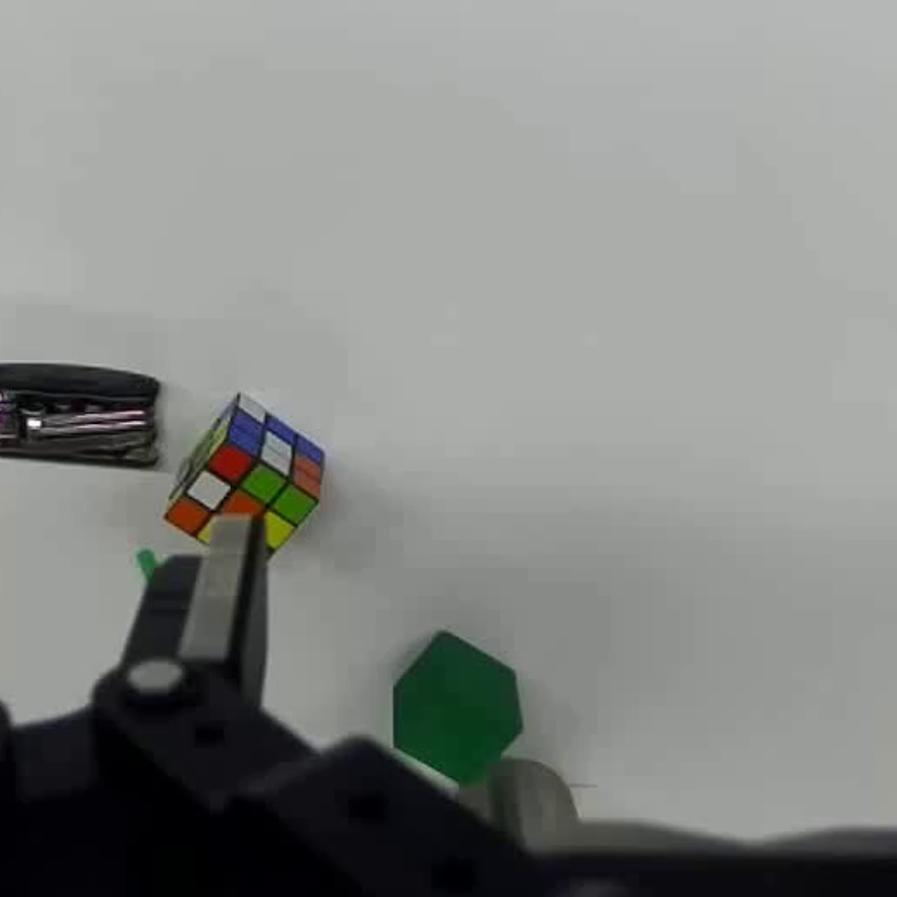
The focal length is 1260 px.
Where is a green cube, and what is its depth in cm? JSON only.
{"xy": [459, 722], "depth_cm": 64.9}
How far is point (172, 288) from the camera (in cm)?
59.7
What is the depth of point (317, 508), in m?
0.649
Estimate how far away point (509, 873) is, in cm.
8.5
